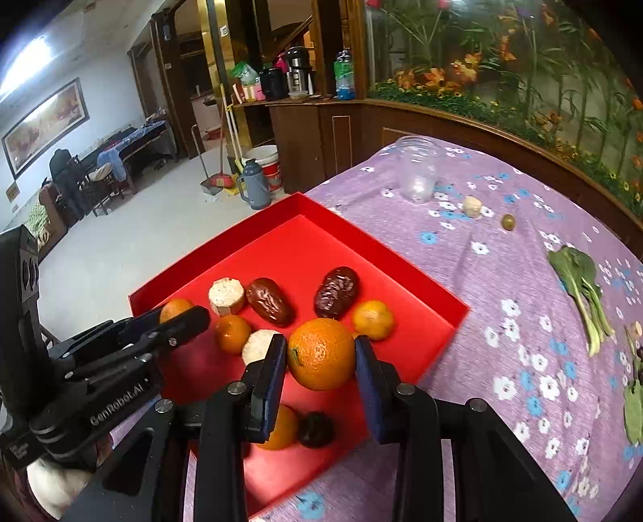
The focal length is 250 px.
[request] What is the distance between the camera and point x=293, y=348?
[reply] 0.109 m
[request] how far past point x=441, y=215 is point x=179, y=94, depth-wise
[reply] 1.966 m
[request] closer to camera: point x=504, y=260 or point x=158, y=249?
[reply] point x=504, y=260
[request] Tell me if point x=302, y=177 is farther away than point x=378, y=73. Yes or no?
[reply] yes
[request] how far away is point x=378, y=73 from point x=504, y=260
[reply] 1.345 m
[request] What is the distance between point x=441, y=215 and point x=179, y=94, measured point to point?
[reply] 3.733 m
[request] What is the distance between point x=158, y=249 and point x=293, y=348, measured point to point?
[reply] 1.913 m
